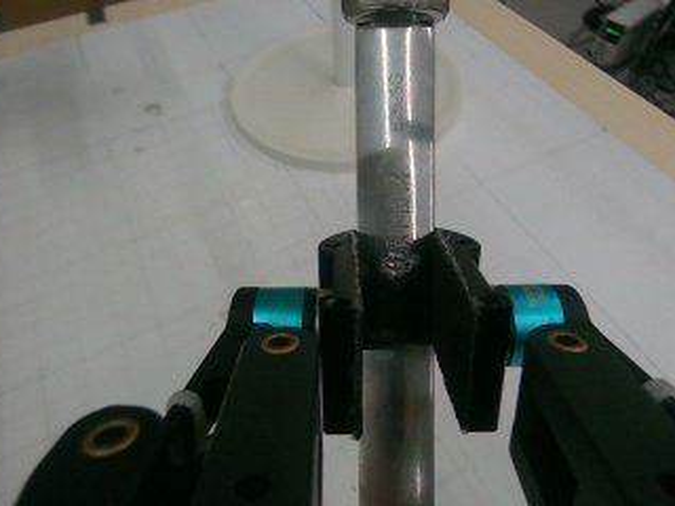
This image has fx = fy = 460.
[INFO] closest to lens, the surface at x=125, y=224 or the surface at x=467, y=456: surface at x=467, y=456
[INFO] the surface at x=275, y=144 distance to camera (centimetres): 37.0
[INFO] straight-line distance the surface at x=492, y=359 to the surface at x=657, y=241 (centimetres): 30.5
[INFO] depth order the surface at x=657, y=241 vs the surface at x=492, y=359 - farther: surface at x=657, y=241
[INFO] deeper of the surface at x=382, y=315 and the surface at x=178, y=382: surface at x=178, y=382
[INFO] est. distance the surface at x=382, y=315 to the surface at x=178, y=382 (centimetres): 20.1
